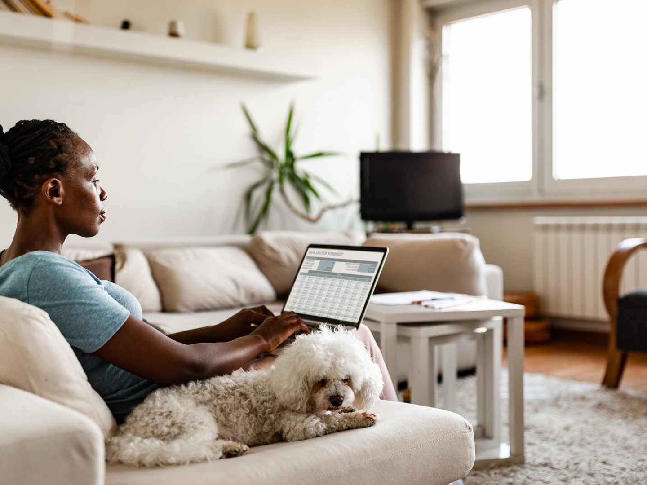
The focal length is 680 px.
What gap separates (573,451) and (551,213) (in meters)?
2.54

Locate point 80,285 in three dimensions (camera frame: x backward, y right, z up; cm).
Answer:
(-107, -39, -7)

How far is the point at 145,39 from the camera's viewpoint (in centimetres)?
346

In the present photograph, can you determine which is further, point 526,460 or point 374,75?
point 374,75

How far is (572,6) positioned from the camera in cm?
458

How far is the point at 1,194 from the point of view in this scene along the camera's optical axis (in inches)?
46.1

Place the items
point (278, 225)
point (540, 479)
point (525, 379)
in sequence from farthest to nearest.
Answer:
point (278, 225)
point (525, 379)
point (540, 479)

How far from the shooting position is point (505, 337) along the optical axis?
4.32 m

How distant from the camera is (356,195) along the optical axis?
15.8 feet

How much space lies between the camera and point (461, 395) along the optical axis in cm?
302

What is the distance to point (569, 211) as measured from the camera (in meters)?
4.54

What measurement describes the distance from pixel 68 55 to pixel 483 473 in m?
1.90

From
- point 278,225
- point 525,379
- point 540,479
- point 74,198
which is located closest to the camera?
point 74,198

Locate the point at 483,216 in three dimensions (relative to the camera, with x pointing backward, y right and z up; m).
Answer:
(-4.99, 1.16, 0.19)

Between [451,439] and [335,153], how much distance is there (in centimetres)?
320

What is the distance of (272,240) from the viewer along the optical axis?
3459 millimetres

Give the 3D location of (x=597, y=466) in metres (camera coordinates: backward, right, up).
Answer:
(-2.20, 0.87, -0.71)

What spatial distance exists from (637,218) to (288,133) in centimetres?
218

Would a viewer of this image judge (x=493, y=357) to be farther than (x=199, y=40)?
No

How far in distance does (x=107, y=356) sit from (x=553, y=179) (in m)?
4.14

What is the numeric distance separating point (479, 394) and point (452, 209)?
2.12 m

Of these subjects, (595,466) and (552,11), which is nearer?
(595,466)

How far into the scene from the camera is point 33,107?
321 centimetres
